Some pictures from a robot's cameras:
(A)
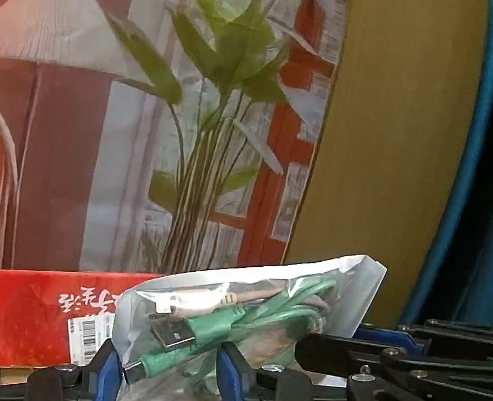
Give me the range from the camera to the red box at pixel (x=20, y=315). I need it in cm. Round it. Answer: 34 centimeters.
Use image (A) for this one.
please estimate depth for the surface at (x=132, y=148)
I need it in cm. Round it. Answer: 60 centimeters.
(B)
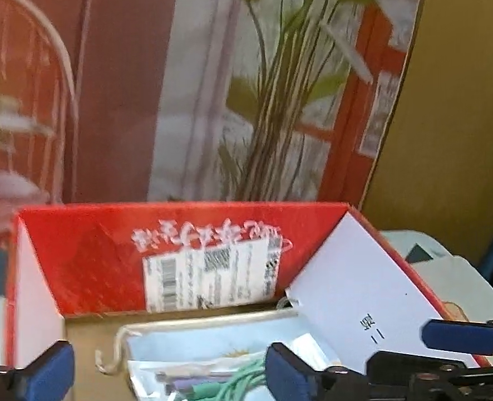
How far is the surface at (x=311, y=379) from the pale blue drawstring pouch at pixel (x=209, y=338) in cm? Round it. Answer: 26 centimeters.
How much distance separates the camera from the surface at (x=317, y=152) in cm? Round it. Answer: 65 centimeters.
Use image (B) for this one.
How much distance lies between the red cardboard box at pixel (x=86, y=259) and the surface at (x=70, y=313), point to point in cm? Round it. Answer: 6 centimeters.
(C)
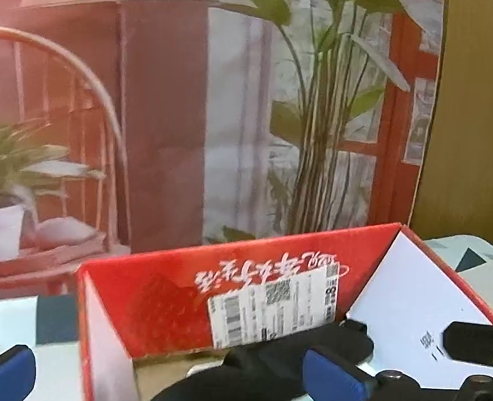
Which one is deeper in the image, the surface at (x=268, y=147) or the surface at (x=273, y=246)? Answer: The surface at (x=268, y=147).
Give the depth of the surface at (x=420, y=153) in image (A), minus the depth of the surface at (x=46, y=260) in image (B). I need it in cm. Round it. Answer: 45 centimeters.
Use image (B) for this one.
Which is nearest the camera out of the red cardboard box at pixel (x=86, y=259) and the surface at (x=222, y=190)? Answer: The red cardboard box at pixel (x=86, y=259).
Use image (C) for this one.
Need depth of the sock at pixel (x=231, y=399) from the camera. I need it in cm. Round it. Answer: 28 centimeters.
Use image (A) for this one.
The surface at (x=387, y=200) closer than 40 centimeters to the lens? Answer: Nope.
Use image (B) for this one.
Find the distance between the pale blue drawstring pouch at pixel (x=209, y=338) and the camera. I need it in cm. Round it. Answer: 35 centimeters.
